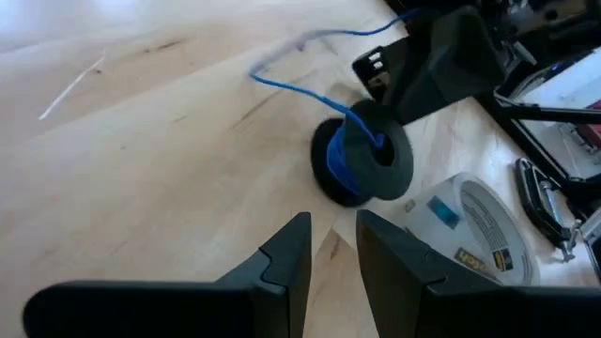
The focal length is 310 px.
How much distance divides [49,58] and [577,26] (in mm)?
294

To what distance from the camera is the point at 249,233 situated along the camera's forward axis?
163 millimetres

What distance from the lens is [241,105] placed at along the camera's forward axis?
0.687ft

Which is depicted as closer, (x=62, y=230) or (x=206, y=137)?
(x=62, y=230)

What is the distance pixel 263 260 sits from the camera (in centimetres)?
6.8

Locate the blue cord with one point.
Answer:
(300, 89)

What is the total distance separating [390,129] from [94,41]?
7.39 inches

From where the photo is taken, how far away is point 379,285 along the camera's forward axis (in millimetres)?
79

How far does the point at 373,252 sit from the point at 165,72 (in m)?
0.169

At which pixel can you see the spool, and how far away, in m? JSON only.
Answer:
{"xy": [362, 161], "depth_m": 0.194}

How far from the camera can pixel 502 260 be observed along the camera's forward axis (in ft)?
0.774

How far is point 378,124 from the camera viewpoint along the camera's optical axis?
208 mm

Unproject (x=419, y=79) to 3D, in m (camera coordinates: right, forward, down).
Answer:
(0.079, 0.204, -0.062)

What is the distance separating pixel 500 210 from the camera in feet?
0.798

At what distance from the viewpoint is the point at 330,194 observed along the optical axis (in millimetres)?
212

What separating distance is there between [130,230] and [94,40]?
114 millimetres

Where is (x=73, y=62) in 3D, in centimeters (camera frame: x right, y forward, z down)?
(-11.8, 15.6, -5.7)

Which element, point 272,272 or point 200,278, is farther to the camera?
point 200,278
